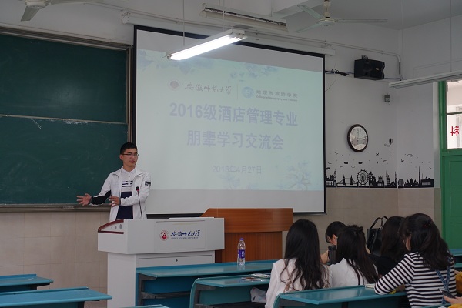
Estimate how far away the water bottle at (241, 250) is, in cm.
608.0
